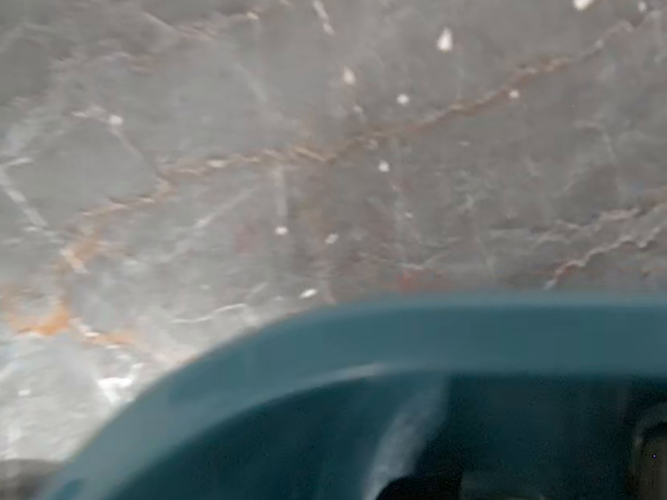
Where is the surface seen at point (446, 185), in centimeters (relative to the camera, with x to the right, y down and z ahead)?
(2.2, -1.2, 10.6)

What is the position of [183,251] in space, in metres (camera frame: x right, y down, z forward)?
(-0.030, 0.001, 0.127)

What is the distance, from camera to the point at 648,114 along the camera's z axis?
3.57 inches

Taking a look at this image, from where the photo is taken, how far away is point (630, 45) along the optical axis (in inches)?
3.61

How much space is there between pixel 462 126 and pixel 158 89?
2.50 inches

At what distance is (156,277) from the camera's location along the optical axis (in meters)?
0.130

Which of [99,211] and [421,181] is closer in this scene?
[421,181]

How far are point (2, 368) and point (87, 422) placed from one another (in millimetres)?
24

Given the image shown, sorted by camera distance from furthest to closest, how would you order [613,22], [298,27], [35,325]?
1. [35,325]
2. [298,27]
3. [613,22]

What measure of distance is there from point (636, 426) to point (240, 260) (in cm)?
8.5

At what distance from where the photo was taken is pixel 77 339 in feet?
0.454

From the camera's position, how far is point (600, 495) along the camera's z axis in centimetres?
9.1

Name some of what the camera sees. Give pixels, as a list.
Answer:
- storage box [250,397]

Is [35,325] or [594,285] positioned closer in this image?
[594,285]

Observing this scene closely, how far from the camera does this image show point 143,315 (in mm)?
132

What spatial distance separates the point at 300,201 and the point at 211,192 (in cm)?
1.9

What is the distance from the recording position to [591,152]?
0.311ft

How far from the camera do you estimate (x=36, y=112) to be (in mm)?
139
